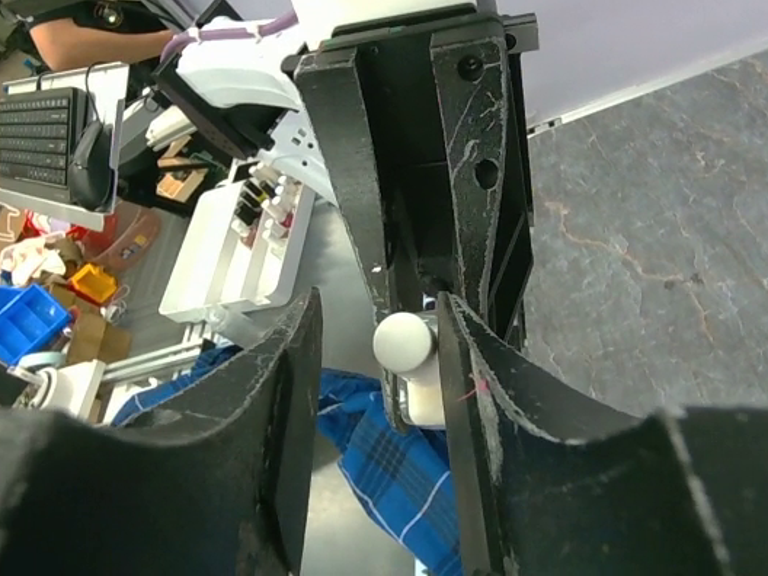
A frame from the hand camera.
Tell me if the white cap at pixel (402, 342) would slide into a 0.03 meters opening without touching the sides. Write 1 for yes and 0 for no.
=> 1
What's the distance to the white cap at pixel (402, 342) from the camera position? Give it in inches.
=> 5.9 inches or so.
